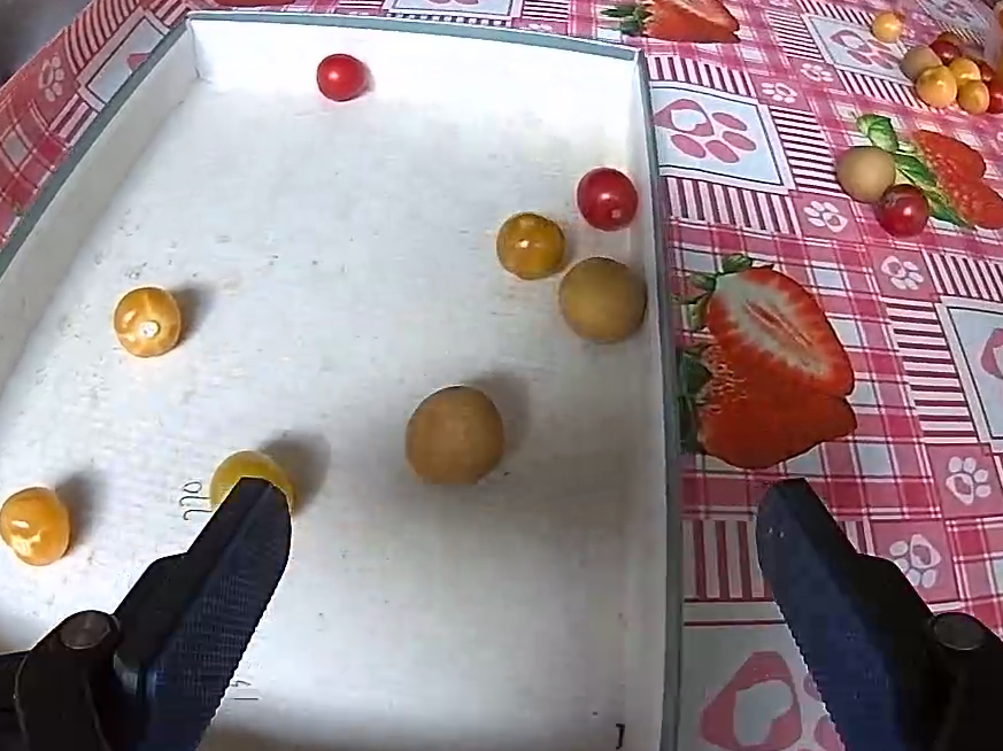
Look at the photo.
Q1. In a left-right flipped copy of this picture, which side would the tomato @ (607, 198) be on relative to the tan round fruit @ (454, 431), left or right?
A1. Left.

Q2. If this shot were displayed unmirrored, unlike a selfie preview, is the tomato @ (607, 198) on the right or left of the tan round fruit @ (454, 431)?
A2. Right.

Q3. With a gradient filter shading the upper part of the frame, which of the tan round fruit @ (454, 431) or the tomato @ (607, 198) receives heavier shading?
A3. The tomato.

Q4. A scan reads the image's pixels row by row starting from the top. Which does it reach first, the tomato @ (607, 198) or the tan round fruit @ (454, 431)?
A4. The tomato.

